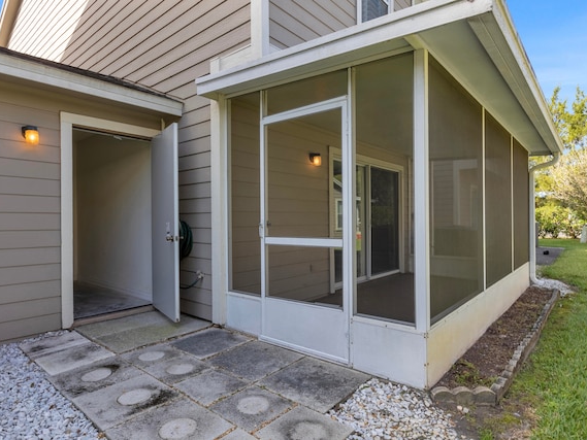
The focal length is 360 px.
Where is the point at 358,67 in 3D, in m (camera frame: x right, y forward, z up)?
(0.50, 2.82, 1.19)

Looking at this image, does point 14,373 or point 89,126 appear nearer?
point 14,373

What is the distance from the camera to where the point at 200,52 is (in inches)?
167

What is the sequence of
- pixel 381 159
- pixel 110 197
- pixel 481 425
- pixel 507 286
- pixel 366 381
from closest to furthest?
pixel 481 425
pixel 366 381
pixel 381 159
pixel 507 286
pixel 110 197

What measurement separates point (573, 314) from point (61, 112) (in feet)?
20.6

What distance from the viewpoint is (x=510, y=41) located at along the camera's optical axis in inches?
94.7

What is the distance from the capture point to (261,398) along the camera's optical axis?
2.37 meters

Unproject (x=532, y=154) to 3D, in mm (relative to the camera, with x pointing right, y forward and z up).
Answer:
(4384, 6686, 1210)

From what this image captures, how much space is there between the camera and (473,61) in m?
2.76

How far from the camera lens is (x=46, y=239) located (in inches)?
137

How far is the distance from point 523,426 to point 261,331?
2.13 meters

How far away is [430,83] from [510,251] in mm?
3295

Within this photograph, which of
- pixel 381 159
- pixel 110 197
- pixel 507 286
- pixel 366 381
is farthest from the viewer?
pixel 110 197

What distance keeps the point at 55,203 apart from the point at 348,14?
4581 mm

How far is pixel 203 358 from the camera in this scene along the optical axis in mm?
3029

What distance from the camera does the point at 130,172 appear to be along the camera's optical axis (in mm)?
5259

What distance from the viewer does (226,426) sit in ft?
6.73

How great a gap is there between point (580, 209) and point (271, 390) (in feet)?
55.3

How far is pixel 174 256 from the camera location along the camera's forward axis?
3.82m

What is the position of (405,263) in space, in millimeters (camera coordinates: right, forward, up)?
(865, 2794, -334)

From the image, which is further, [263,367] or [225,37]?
[225,37]

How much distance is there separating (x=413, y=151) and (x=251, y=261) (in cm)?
191

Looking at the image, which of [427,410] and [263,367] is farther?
[263,367]
